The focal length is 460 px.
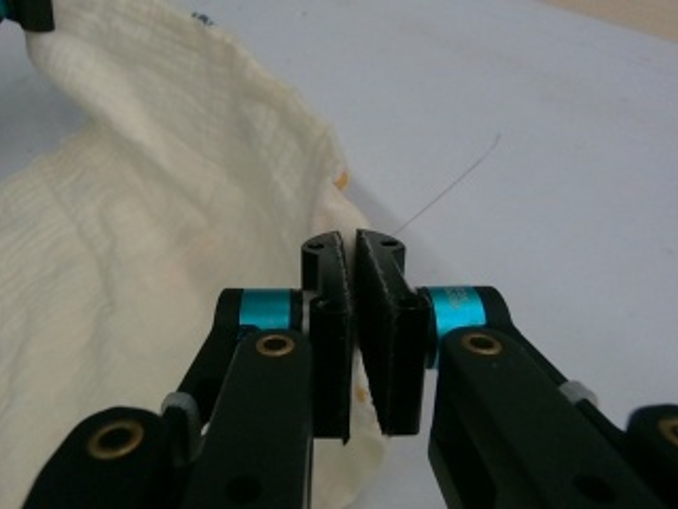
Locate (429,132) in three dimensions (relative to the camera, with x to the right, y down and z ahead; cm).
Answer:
(4.7, -6.4, 24.7)

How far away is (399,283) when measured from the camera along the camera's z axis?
87 mm

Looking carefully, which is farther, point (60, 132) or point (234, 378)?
point (60, 132)

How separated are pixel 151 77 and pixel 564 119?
210 millimetres

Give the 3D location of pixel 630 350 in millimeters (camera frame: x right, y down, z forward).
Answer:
(102, 34, 170)

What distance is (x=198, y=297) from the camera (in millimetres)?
208

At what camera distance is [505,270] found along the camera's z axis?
195 millimetres

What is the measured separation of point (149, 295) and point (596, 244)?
19.7cm

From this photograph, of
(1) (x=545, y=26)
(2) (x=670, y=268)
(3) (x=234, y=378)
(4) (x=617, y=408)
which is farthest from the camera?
(1) (x=545, y=26)

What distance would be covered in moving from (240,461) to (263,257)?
0.164m

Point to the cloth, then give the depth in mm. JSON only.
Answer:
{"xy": [115, 213], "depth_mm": 249}

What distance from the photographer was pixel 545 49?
271 mm

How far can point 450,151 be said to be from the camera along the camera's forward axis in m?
0.237

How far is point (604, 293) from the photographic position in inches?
7.23

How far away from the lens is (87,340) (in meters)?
0.204

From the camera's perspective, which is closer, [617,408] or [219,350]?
[219,350]

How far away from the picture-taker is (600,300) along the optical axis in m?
0.182

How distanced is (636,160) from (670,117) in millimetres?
33
